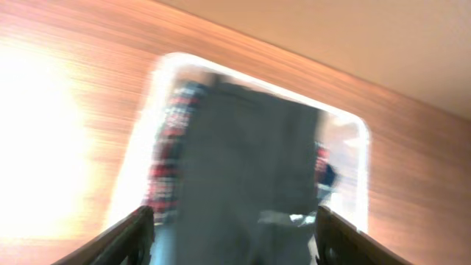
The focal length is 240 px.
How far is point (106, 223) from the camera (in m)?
0.314
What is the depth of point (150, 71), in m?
0.379
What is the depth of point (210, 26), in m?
0.432
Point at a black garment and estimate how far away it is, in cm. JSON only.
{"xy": [249, 154], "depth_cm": 26.6}
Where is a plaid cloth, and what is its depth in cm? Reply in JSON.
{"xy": [160, 198], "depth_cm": 25.1}
